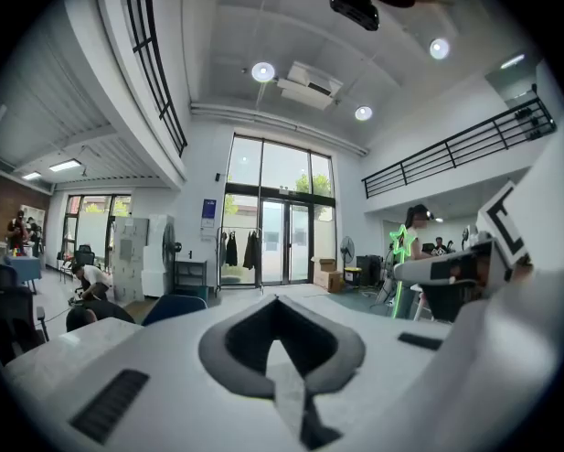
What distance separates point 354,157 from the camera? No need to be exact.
16 feet
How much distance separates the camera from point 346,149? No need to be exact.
15 feet
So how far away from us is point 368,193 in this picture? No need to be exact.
15 feet
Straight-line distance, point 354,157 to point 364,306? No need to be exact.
17 feet
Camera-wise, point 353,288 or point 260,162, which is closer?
point 353,288
